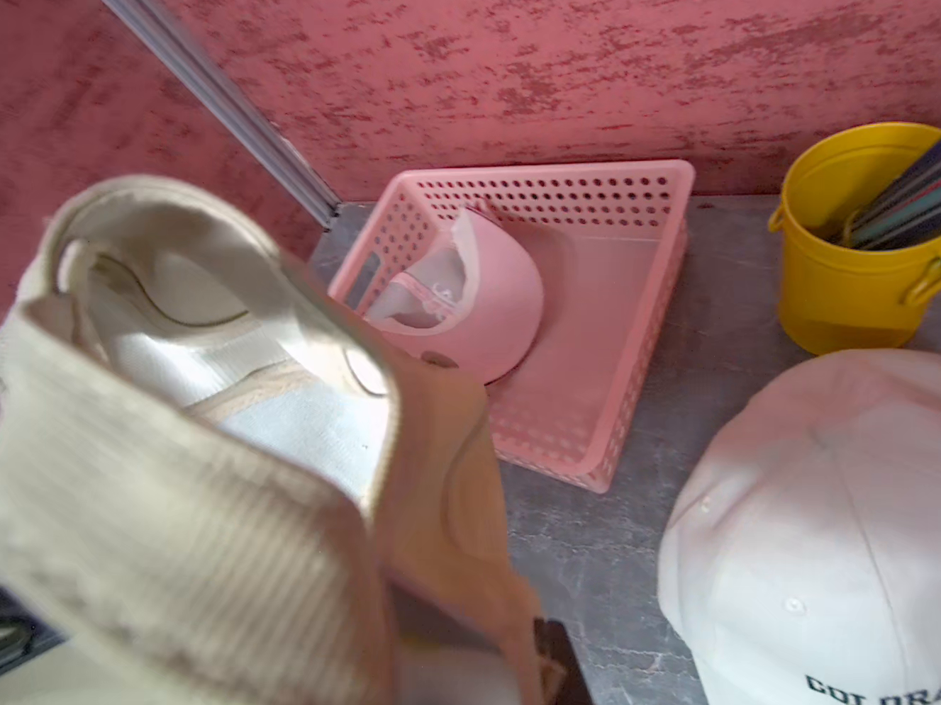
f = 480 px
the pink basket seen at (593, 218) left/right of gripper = Right
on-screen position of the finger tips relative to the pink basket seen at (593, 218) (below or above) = Below
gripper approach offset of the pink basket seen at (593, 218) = 425 mm
